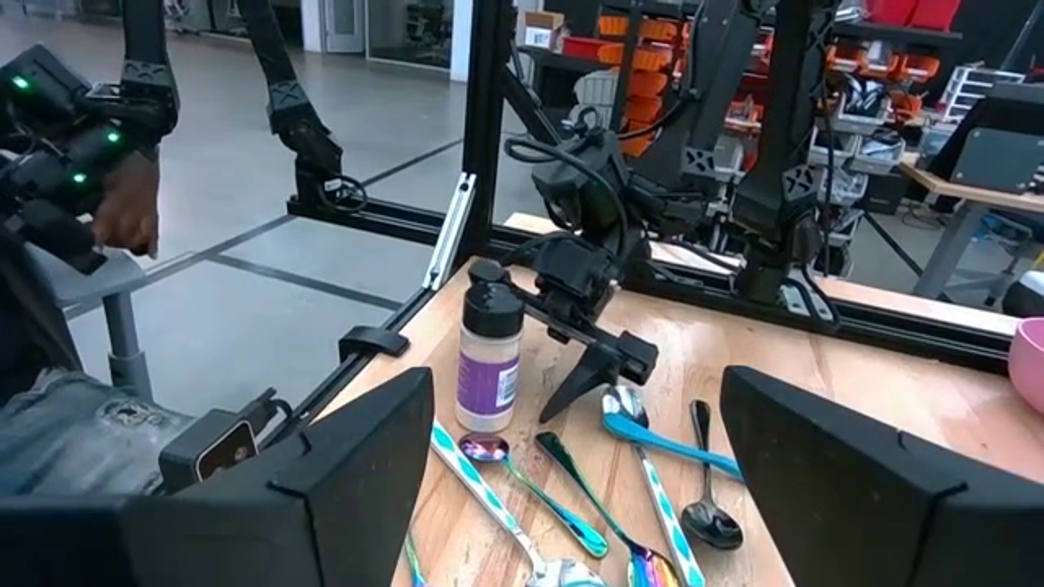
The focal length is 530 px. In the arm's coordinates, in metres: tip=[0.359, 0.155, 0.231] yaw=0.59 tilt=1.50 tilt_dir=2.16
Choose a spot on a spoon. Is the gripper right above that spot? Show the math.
Spoon: pixel (486, 449)
Spot straight below the gripper: below the picture
Gap right in the picture ≈ -0.022 m
Gap up in the picture ≈ 0.216 m
Picture right, in the arm's axes = (cos(yaw), sin(yaw)) = (cos(0.59), sin(0.59)) = (0.831, 0.556)
Picture up, in the arm's axes = (-sin(yaw), cos(yaw)) = (-0.556, 0.831)
Move = gap right · picture right + gap up · picture up = -0.022 · (0.831, 0.556) + 0.216 · (-0.556, 0.831) = (-0.138, 0.167) m
New position = tip + move = (0.359, 0.155) + (-0.138, 0.167) = (0.221, 0.322) m
Length of the move = √((-0.138)² + 0.167²) = 0.217 m
Lined up (within 0.02 m)? 0.217 ≥ 0.02, so no
